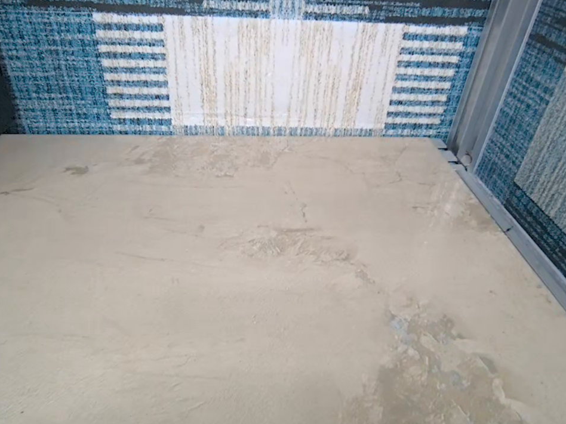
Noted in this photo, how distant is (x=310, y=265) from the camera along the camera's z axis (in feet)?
0.986

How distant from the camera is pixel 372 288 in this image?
288 millimetres

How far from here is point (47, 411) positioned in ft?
0.656

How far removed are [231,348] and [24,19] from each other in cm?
38.5

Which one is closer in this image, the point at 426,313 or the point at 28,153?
the point at 426,313

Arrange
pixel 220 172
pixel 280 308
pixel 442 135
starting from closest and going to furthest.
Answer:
pixel 280 308, pixel 220 172, pixel 442 135

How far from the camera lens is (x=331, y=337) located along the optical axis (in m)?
0.252

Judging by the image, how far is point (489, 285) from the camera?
0.983 ft

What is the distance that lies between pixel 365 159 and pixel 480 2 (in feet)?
0.659

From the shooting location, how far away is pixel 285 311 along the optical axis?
26.4 cm

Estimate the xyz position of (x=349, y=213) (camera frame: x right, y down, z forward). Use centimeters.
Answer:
(5.8, 0.2, 35.7)

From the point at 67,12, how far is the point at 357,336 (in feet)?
1.324

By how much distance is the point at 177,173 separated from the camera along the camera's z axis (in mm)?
383

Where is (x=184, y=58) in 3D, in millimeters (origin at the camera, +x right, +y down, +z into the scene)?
(-108, -156, 443)

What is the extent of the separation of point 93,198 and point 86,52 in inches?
6.98

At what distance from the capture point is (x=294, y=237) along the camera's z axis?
1.068 feet

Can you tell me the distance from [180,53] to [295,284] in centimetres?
28.5

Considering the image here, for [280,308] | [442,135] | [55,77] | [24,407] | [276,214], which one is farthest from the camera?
[442,135]

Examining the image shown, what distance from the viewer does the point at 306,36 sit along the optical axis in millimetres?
445

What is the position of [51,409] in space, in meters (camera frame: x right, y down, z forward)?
(-0.120, 0.096, 0.200)

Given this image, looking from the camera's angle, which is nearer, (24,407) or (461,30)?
(24,407)

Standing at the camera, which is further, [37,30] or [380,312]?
[37,30]

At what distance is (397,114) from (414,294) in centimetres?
27.2
